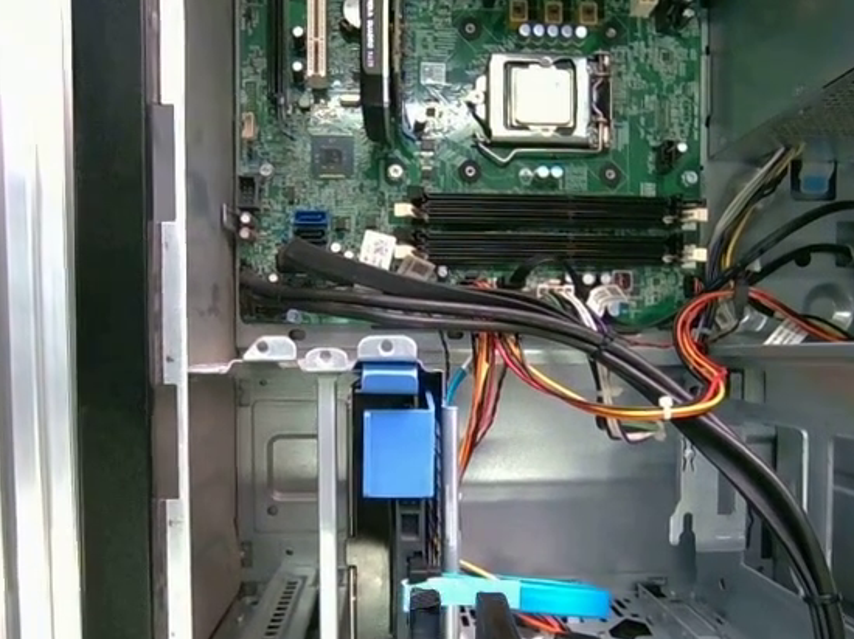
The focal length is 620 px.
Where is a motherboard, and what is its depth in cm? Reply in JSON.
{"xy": [447, 138], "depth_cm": 32.1}
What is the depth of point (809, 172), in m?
0.340
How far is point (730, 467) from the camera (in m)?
0.241
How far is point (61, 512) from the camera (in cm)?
33.3
